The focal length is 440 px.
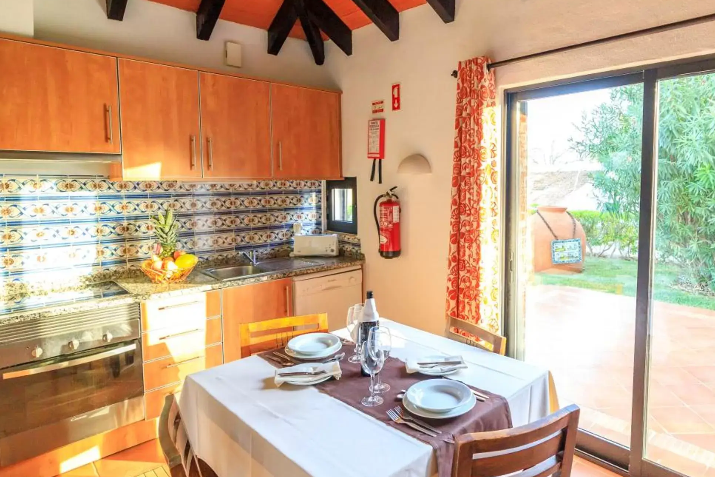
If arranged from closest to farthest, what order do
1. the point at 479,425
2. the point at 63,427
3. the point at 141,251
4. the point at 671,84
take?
the point at 479,425 → the point at 671,84 → the point at 63,427 → the point at 141,251

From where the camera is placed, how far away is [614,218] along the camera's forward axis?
2230 mm

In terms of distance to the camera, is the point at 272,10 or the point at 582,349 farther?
the point at 272,10

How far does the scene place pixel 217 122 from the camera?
3255 mm

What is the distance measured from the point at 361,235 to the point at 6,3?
2616 mm

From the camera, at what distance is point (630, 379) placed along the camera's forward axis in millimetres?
2440

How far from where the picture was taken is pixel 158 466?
2.79 m

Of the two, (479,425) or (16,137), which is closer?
(479,425)

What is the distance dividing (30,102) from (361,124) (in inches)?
83.4

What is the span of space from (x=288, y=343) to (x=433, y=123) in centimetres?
178

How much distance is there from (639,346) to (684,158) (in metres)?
0.98

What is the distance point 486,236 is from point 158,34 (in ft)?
9.07

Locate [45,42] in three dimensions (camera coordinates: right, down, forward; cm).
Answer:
(-172, -111, 261)

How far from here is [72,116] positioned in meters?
2.74

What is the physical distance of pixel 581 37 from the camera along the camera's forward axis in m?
2.10

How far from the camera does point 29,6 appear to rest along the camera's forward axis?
97.7 inches

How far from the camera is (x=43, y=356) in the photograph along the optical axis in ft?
8.52

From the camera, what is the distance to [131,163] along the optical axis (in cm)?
297

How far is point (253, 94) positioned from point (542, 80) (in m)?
2.13

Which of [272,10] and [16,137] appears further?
[272,10]

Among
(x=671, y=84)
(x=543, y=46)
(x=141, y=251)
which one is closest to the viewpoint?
(x=671, y=84)

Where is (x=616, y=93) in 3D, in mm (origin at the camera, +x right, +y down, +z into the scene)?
(1397, -780, 2128)

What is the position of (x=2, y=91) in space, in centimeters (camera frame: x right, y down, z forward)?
(-186, -80, 254)
